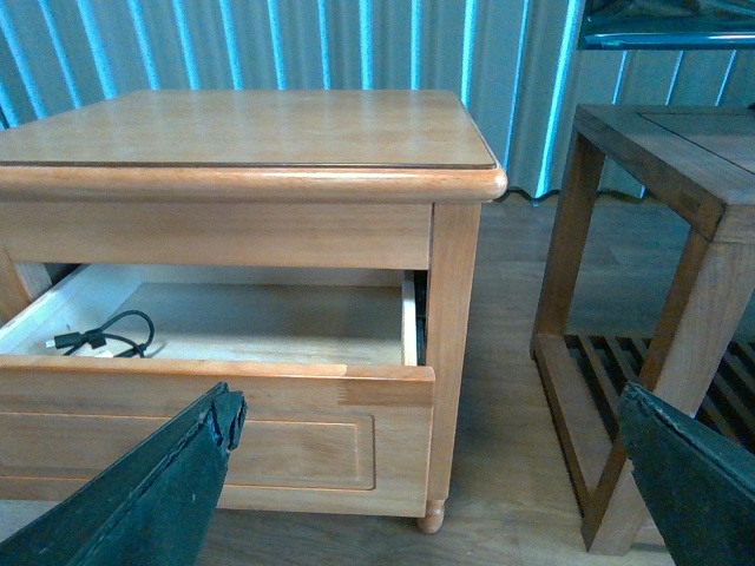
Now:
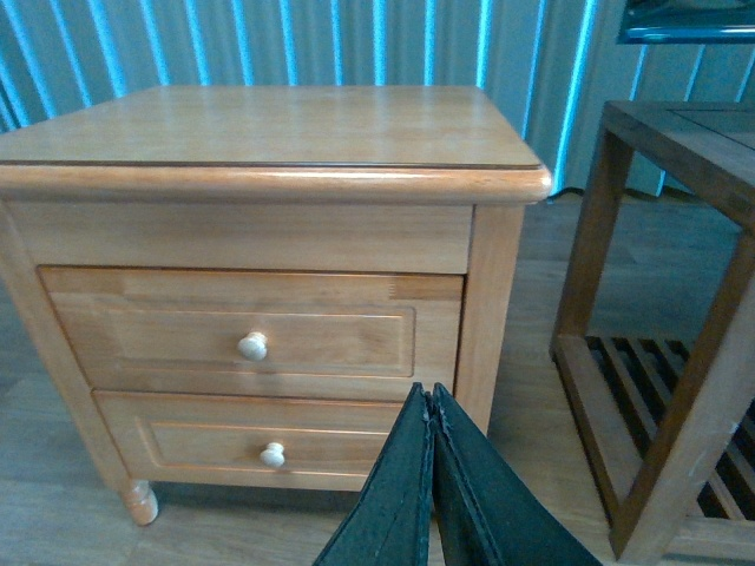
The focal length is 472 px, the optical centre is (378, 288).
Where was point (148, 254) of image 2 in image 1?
[122, 251]
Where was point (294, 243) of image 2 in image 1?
[262, 240]
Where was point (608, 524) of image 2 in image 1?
[580, 516]
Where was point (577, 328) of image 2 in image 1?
[555, 327]
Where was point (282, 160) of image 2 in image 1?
[248, 161]
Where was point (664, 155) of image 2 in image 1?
[627, 156]
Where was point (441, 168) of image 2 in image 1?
[400, 167]
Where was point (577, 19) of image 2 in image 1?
[560, 24]
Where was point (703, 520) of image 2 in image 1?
hidden
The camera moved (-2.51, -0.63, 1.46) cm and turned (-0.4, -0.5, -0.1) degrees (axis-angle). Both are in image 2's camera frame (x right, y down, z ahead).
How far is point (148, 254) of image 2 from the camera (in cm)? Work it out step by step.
In image 1: (122, 251)
Lens distortion: small
Without the rotation = (122, 251) rotated by (0.4, 0.5, 0.1) degrees = (127, 247)
Parallax in x = 127 - 148 = -21 px
Pixels from centre = 127 - 378 = -251 px
Depth = (focal length · move right - pixels from centre · move ahead) / parallax = (472 · (-2.51) - (-251) · 1.46) / (-21) = (-1184.72 - (-366.46)) / (-21) = -818.26 / (-21) = 39.0 cm
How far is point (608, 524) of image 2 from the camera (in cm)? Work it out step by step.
In image 1: (580, 516)
Lens distortion: small
Without the rotation = (580, 516) rotated by (0.4, 0.5, 0.1) degrees = (584, 513)
Parallax in x = 584 - 608 = -24 px
Pixels from centre = 584 - 378 = 206 px
Depth = (focal length · move right - pixels from centre · move ahead) / parallax = (472 · (-2.51) - 206 · 1.46) / (-24) = (-1184.72 - 300.76) / (-24) = -1485.48 / (-24) = 61.9 cm
